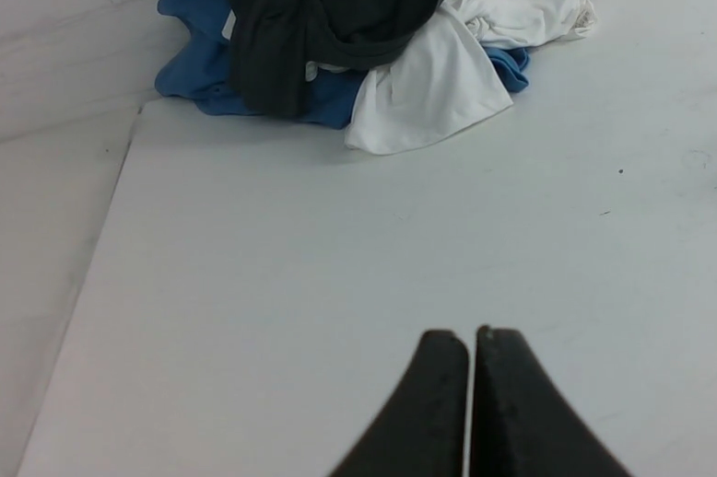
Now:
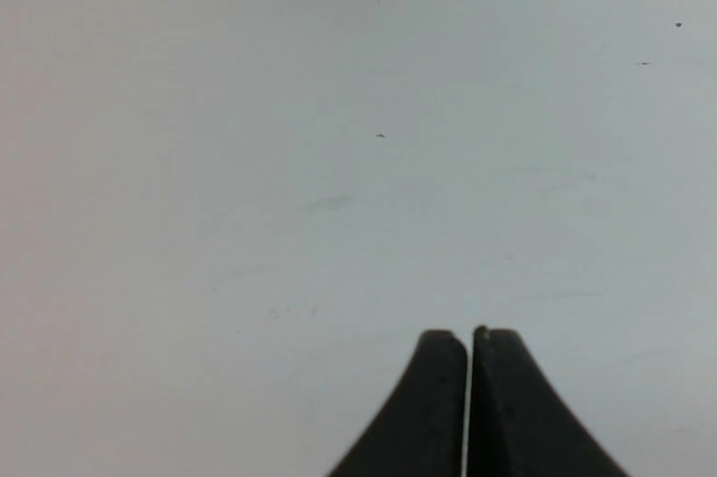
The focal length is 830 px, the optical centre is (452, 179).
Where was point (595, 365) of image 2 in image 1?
[636, 463]
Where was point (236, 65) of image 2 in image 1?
[316, 306]
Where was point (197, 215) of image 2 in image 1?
[336, 435]
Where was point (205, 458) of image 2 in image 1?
out of view
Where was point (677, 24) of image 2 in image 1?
[620, 170]
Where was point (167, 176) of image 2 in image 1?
[303, 411]
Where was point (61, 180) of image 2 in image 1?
[233, 437]
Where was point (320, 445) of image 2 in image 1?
out of view
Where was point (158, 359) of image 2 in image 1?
out of view
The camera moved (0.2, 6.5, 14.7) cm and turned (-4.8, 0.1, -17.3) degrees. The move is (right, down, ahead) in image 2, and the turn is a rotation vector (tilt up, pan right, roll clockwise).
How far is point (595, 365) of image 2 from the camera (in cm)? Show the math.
In image 1: (636, 463)
Lens distortion: small
With the camera's turn undone = (636, 463) rotated by (4.8, -0.1, 17.3) degrees = (550, 428)
Parallax in y = 428 - 365 = 63 px
Pixels from centre = 428 - 179 = 249 px
Depth = (focal length · move down - pixels from centre · move ahead) / parallax = (830 · 6.5 - 249 · 14.7) / 63 = (5395 - 3660.3) / 63 = 1734.7 / 63 = 27.5 cm
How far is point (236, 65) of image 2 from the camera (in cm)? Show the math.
In image 1: (316, 306)
Lens distortion: small
With the camera's turn undone = (316, 306) rotated by (4.8, -0.1, 17.3) degrees = (294, 191)
Parallax in y = 191 - 65 = 126 px
Pixels from centre = 191 - 179 = 12 px
Depth = (focal length · move down - pixels from centre · move ahead) / parallax = (830 · 6.5 - 12 · 14.7) / 126 = (5395 - 176.4) / 126 = 5218.6 / 126 = 41.4 cm
